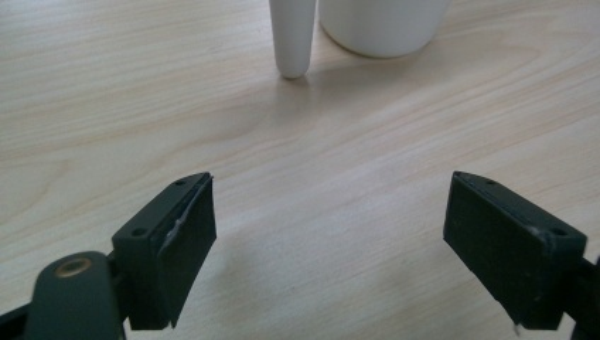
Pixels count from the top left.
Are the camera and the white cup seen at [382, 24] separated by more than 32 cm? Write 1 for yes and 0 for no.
0

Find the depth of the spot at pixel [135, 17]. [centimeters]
about 18.0 cm

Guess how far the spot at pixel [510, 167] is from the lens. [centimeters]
about 14.6 cm

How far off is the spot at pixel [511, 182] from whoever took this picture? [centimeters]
about 14.2 cm

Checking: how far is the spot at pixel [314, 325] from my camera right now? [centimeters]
about 11.2 cm

